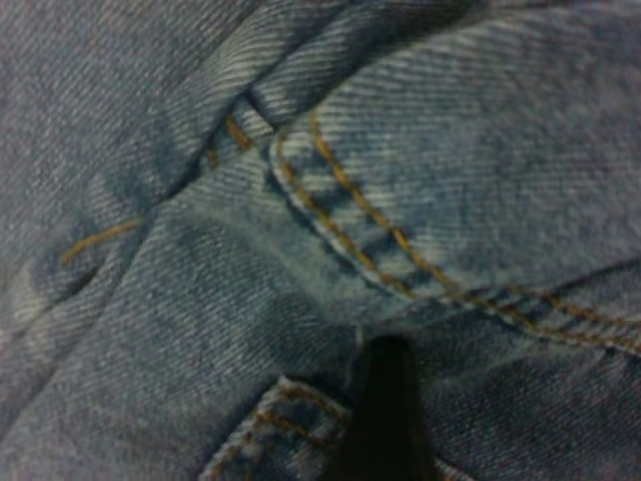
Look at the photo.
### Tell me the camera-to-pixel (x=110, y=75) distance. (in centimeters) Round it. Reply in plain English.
Somewhere near 11 centimetres.

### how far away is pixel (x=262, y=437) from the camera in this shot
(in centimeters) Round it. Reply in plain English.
I'd say 9 centimetres.

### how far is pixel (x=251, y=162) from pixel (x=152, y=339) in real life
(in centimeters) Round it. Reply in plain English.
Roughly 4 centimetres in a straight line.

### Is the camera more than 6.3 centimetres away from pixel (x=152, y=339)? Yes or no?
Yes.

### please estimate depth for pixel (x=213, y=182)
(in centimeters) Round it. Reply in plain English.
Around 10 centimetres.

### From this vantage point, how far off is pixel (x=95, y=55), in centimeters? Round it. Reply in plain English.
It's 10 centimetres away.

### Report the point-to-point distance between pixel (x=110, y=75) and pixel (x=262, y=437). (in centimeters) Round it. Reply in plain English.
Roughly 7 centimetres in a straight line.

